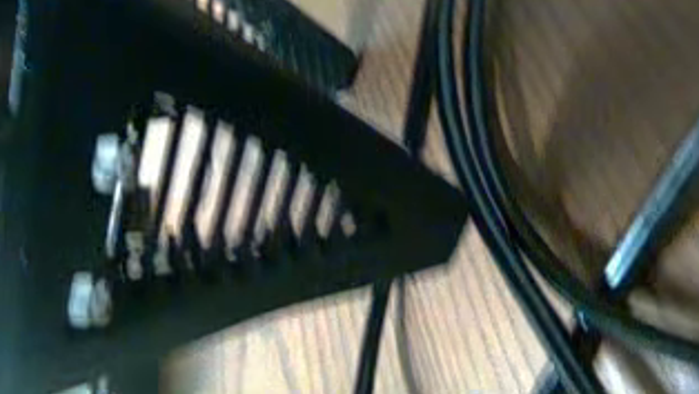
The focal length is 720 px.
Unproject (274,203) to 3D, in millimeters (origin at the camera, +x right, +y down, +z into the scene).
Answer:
(-12, 1, 111)

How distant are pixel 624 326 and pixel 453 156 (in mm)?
55

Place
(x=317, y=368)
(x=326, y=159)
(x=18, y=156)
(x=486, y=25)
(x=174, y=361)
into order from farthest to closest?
(x=174, y=361)
(x=317, y=368)
(x=486, y=25)
(x=326, y=159)
(x=18, y=156)

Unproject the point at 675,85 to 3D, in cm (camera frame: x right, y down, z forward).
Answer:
(4.6, -1.6, 10.3)

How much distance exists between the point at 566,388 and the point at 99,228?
75 millimetres

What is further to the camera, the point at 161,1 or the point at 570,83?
the point at 570,83

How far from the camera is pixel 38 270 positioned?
0.092 meters

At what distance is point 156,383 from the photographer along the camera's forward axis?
416mm

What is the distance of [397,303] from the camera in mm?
167

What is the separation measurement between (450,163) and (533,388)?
0.168 ft

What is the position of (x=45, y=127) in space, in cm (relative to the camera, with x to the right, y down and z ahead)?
(-3.6, -0.8, 8.4)

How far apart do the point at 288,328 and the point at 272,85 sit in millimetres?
145

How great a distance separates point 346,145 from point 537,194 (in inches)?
1.55

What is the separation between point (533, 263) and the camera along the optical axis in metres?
0.123

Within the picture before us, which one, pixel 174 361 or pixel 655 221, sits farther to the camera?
pixel 174 361

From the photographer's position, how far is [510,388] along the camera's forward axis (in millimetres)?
127

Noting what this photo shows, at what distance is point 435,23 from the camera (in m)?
0.160

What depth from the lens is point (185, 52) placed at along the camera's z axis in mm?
90

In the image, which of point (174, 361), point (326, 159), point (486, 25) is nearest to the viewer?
point (326, 159)

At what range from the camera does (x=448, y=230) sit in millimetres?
122

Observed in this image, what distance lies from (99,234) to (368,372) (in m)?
0.093

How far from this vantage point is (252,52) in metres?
0.099

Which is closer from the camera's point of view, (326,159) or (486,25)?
(326,159)
